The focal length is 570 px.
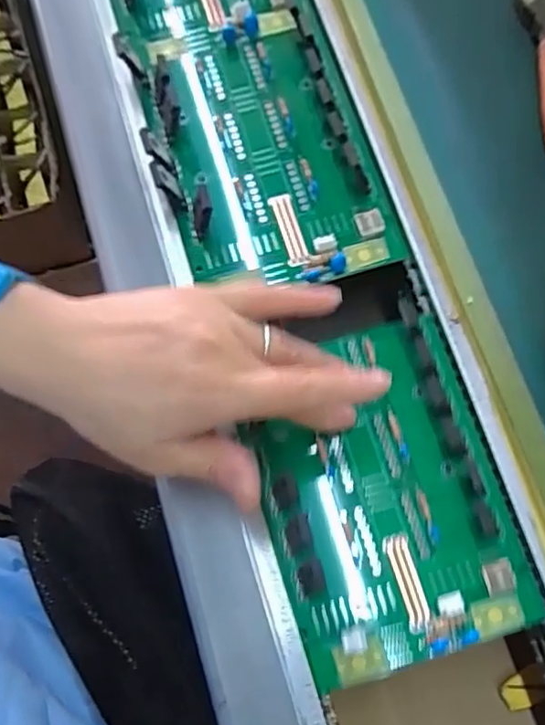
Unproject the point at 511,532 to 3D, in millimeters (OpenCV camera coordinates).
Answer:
(124, 89, 269)

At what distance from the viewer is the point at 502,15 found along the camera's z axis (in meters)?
0.43

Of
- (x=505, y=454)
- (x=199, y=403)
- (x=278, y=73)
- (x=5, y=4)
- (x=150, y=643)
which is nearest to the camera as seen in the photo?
(x=199, y=403)

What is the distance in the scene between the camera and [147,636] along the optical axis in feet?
1.13

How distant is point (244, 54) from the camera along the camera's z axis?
44.0 centimetres

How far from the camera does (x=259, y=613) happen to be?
0.26 m

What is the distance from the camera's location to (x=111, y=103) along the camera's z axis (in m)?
0.41

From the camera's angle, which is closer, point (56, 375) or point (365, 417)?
point (56, 375)

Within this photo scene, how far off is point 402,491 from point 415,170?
0.19 m

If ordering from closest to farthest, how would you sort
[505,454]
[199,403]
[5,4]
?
[199,403] < [505,454] < [5,4]

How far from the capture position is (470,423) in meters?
0.31

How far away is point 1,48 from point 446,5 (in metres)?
0.38

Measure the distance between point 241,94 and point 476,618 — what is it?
13.82 inches

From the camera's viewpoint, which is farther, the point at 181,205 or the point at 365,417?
the point at 181,205

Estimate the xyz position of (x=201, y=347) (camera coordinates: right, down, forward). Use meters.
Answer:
(-0.026, 0.000, 0.251)

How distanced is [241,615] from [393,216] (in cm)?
24.7

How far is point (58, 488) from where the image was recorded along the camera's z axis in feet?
1.28

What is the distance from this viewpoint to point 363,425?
0.31m

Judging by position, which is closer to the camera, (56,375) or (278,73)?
(56,375)

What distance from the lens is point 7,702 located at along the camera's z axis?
233 mm

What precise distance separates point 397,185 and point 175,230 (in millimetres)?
136

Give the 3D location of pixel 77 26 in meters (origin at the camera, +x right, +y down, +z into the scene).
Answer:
(-0.114, -0.194, 0.451)

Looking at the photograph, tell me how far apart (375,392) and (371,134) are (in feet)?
0.63
